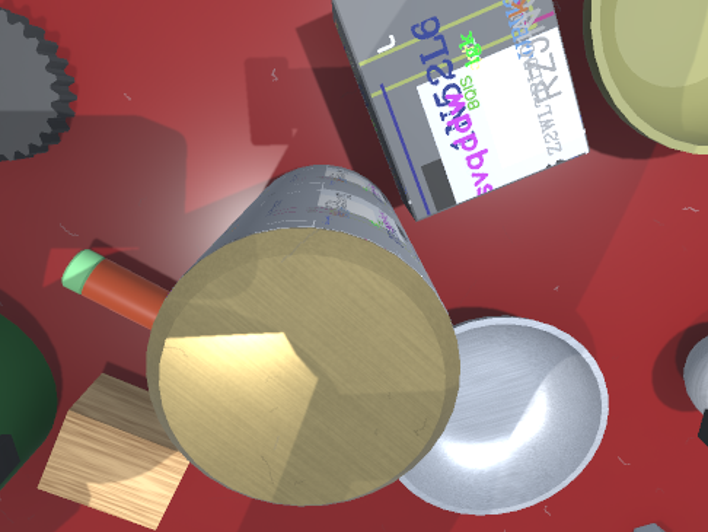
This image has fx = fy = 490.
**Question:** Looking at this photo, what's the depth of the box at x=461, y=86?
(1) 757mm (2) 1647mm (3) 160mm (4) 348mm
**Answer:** 3

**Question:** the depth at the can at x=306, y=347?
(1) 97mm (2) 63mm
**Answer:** 1

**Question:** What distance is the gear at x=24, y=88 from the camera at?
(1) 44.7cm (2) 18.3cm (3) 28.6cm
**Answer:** 2

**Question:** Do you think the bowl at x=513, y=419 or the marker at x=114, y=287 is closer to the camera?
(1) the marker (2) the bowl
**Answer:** 1

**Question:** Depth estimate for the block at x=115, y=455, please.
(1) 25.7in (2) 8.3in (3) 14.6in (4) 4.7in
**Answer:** 2

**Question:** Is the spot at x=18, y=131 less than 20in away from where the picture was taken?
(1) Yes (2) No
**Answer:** 1

